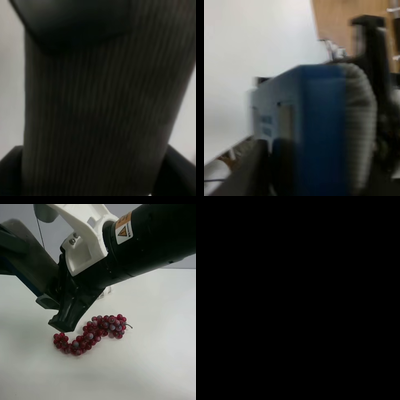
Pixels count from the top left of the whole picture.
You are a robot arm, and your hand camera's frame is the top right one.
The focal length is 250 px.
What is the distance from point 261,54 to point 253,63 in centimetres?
4.2

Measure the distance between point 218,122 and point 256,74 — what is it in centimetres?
16.4

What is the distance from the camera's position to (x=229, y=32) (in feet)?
1.76

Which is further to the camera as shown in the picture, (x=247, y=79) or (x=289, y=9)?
(x=289, y=9)

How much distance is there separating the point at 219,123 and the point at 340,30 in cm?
271.6

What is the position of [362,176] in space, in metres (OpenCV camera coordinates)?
(0.020, 0.026, 0.084)

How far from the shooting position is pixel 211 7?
49.7 centimetres

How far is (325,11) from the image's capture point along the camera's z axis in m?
2.66

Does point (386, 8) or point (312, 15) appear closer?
point (312, 15)

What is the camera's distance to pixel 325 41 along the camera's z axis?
99.1cm

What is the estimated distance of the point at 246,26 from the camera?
23.04 inches

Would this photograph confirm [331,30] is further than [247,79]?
Yes

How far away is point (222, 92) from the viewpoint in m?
0.51

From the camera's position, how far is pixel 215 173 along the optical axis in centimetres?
72.0

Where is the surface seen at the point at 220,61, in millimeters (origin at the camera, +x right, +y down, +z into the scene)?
(-167, -76, 510)

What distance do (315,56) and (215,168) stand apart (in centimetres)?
50.0

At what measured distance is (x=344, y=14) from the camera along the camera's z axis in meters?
3.15
